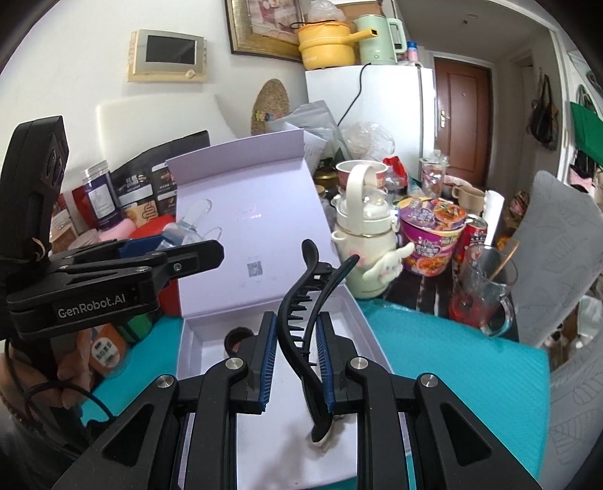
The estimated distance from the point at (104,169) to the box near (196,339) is 12.6 inches.
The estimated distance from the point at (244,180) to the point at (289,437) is 14.0 inches.
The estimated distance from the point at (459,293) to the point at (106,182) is 22.4 inches.
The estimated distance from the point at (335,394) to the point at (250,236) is 10.5 inches.
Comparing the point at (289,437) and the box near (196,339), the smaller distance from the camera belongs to the point at (289,437).
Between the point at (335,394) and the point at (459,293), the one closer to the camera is the point at (335,394).
